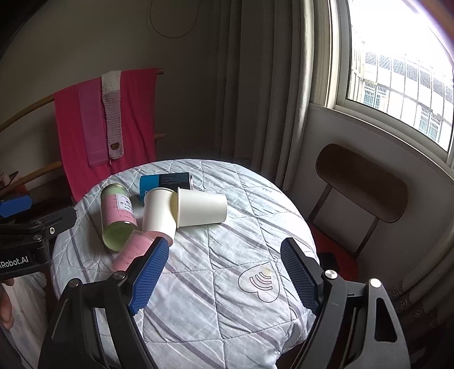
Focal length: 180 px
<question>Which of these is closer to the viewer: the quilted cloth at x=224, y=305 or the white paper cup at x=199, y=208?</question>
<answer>the quilted cloth</answer>
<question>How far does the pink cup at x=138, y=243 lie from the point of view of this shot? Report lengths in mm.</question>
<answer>approx. 206 millimetres</answer>
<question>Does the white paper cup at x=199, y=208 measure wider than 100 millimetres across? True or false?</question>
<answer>false</answer>
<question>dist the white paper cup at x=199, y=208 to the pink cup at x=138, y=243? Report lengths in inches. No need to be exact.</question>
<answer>approx. 5 inches</answer>
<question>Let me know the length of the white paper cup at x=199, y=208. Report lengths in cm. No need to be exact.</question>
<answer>approx. 9 centimetres</answer>
